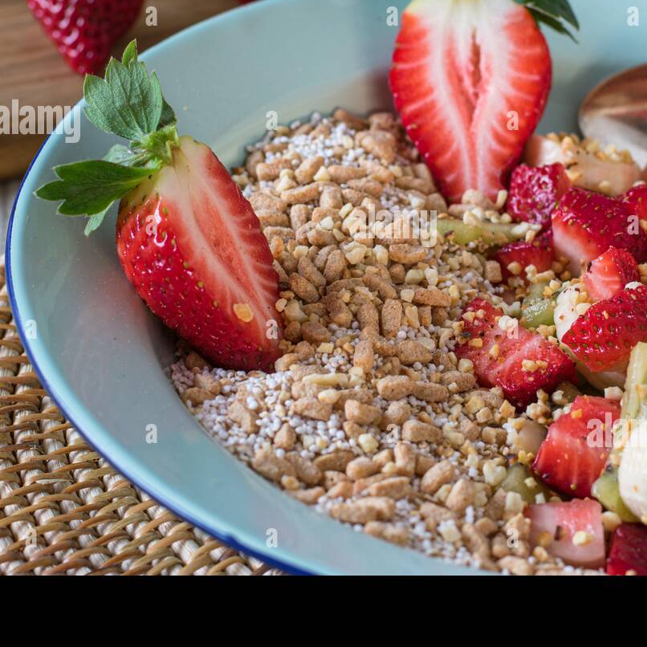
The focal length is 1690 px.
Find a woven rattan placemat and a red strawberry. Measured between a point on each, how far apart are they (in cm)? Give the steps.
Woven rattan placemat: at (42, 472), depth ≈ 38.6 cm
Red strawberry: at (177, 224), depth ≈ 36.8 cm
Gap in the image plane ≈ 6.5 cm
Depth gap = 38.6 - 36.8 = 1.8 cm
Straight-line distance = √(gap in the image plane² + depth gap²) = √(6.5² + 1.8²) = 6.7 cm
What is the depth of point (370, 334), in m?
0.39
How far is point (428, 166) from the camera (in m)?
0.45
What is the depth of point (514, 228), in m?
0.43
